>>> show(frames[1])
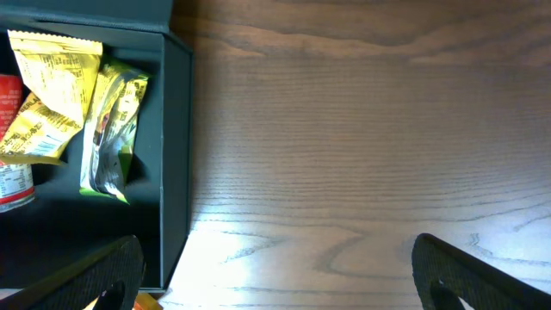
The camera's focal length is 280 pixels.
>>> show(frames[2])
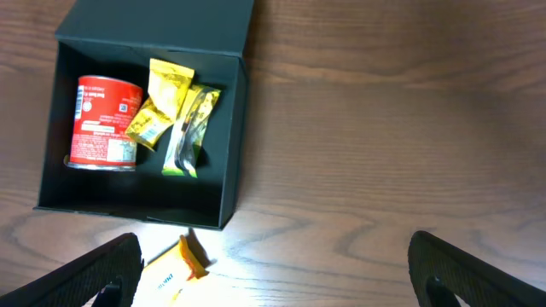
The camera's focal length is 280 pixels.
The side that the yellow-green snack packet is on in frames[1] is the left.
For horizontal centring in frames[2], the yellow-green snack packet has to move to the right.
